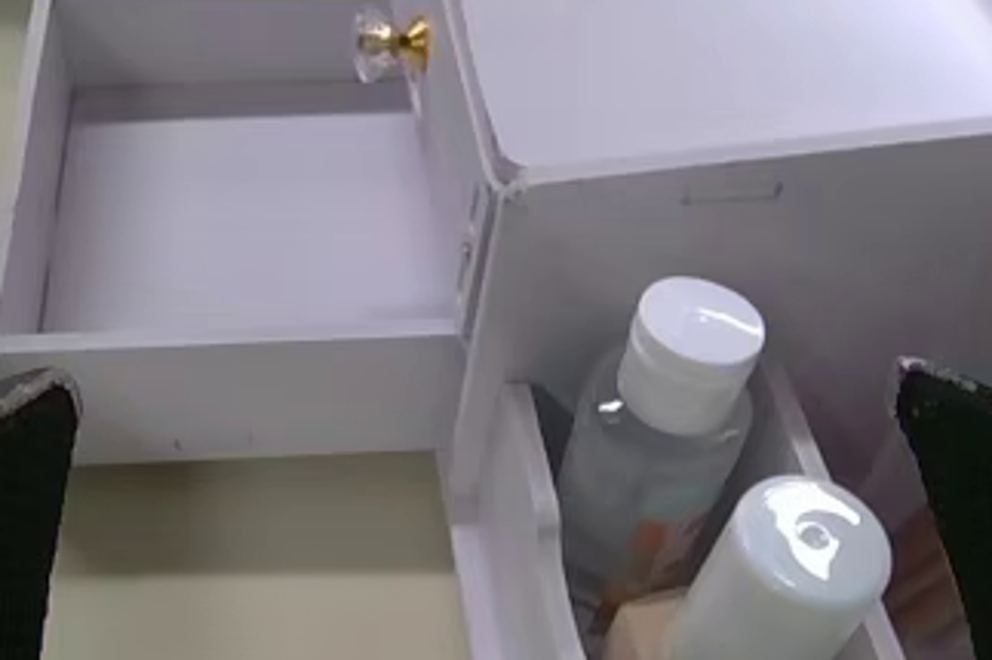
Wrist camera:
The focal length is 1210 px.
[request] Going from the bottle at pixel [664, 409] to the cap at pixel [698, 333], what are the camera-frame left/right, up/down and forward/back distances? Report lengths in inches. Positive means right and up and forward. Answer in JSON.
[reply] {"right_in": 0.2, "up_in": 0.5, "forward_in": -0.3}
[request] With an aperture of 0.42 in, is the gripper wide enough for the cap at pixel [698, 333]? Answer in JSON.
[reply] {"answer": false}
